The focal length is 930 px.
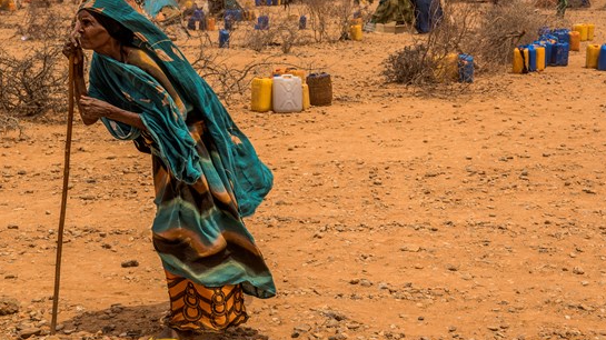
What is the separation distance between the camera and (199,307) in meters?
3.41

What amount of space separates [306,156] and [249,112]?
1.72m

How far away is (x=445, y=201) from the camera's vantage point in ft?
18.2

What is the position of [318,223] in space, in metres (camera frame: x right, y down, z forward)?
(0.09, 0.30, 5.17)

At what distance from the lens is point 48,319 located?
12.6 ft

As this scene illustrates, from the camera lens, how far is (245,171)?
361 centimetres

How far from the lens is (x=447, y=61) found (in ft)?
30.9

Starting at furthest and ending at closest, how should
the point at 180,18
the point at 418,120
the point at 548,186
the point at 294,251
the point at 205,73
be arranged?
1. the point at 180,18
2. the point at 205,73
3. the point at 418,120
4. the point at 548,186
5. the point at 294,251

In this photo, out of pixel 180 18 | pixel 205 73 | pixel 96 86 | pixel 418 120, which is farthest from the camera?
pixel 180 18

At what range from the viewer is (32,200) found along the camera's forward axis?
571 cm

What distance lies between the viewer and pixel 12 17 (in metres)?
17.7

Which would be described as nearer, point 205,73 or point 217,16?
point 205,73

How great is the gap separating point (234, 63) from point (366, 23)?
4811 millimetres

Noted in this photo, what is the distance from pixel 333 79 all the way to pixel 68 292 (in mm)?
6044

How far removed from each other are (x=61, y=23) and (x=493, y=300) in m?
11.4

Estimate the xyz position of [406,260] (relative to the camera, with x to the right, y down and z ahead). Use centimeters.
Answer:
(51, 44, 457)

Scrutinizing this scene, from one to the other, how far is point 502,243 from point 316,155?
7.14 feet

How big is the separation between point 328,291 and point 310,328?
0.45 m

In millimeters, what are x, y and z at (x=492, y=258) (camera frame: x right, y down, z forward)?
(924, 432, 4571)

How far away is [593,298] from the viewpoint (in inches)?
160

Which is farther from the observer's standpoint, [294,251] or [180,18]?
[180,18]

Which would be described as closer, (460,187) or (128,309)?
(128,309)

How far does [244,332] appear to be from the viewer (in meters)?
3.67
